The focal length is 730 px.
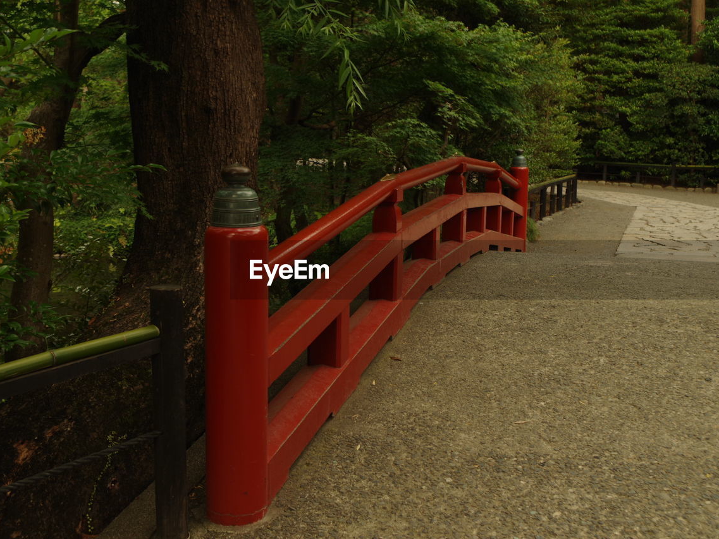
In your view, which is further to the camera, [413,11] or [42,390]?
[413,11]

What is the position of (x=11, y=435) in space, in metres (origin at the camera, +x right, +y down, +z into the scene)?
(-1.49, 0.71, 3.09)

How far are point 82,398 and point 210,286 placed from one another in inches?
45.5

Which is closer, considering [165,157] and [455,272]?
[165,157]

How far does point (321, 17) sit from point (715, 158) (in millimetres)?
20453

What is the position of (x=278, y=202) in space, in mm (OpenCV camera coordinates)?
(-920, -762, 8264)

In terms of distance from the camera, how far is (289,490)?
3009 millimetres

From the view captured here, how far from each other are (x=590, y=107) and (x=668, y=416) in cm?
2629

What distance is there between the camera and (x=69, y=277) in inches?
288

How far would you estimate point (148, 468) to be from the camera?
3.39 metres

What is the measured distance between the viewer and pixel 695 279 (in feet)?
21.2

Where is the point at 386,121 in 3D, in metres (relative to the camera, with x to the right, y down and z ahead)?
(0.32, -1.72, 8.48)

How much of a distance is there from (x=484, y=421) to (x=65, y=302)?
3.75 metres

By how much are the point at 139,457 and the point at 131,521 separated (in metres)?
0.51

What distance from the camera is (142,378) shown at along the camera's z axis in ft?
11.5

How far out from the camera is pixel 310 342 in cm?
327

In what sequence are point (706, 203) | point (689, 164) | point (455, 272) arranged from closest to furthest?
point (455, 272) < point (706, 203) < point (689, 164)

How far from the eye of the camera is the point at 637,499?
292 cm

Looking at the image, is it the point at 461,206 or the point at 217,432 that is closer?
the point at 217,432

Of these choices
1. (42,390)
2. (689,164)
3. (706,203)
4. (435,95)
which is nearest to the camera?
(42,390)

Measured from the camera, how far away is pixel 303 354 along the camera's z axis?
502 cm

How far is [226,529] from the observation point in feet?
8.94

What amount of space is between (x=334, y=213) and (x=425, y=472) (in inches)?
50.7
